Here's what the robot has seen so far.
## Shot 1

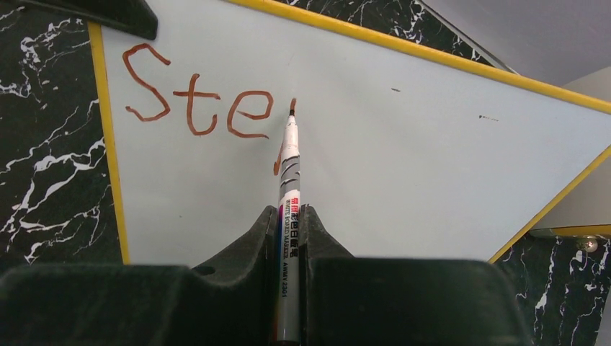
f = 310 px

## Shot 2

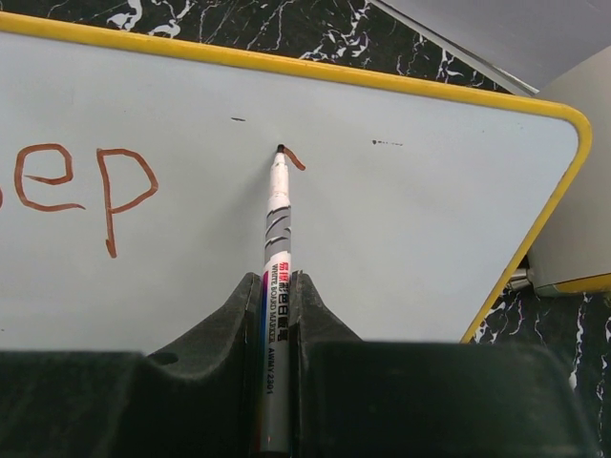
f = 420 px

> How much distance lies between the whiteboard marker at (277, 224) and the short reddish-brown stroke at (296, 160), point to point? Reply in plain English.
The distance of the whiteboard marker at (277, 224) from the short reddish-brown stroke at (296, 160) is about 5.2 centimeters.
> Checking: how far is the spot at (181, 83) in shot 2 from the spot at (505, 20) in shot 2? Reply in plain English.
The distance from the spot at (181, 83) in shot 2 to the spot at (505, 20) in shot 2 is 45.5 centimeters.
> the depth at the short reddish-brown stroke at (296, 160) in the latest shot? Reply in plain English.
The camera sees the short reddish-brown stroke at (296, 160) in the latest shot at a depth of 19.7 centimeters.
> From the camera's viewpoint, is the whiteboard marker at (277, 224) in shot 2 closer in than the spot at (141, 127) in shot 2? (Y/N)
Y
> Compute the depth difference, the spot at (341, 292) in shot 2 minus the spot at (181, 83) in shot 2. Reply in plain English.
From the camera, the spot at (341, 292) in shot 2 is more distant than the spot at (181, 83) in shot 2 by 8.0 centimeters.
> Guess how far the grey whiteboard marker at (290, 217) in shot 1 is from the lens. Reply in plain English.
The estimated depth of the grey whiteboard marker at (290, 217) in shot 1 from the camera is 13.5 centimeters.
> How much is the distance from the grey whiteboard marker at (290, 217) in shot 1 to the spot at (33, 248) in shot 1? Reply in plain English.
The actual distance between the grey whiteboard marker at (290, 217) in shot 1 and the spot at (33, 248) in shot 1 is close to 32.5 centimeters.
